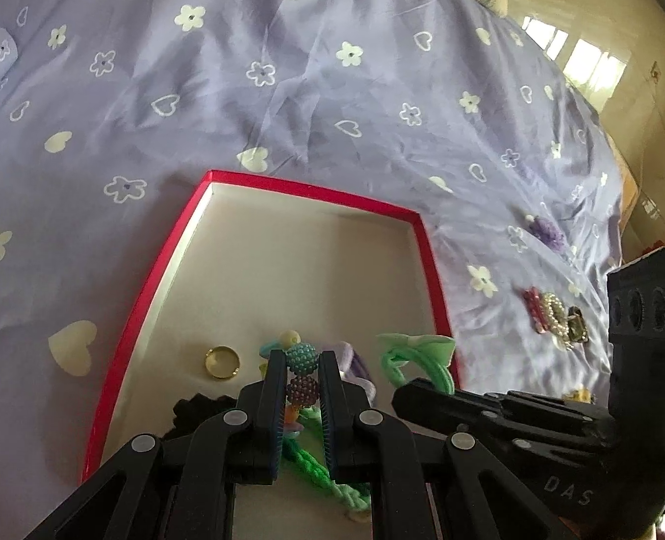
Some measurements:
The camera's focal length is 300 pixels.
> Compare the depth of point <530, 296> and point <362, 361>; which is closer to the camera?
The nearer one is point <362, 361>.
> How much further from the camera does point <501, 217> appear to be than point <431, 404>? Roughly is fine.
Roughly 28 cm.
> What distance separates point <246, 232> from the camera? Roughly is fine.
Depth: 25 cm.
> Which is closest to the camera between point <63, 289> and point <364, 82>?
Point <63, 289> is closest.
> Determine the distance from point <431, 404> to point <364, 82>. Roughly is fine.
45 cm or so.
> Find the real distance, not the image one, between point <63, 289> and point <362, 361>. Roughly is fine.
Somewhere around 22 cm.
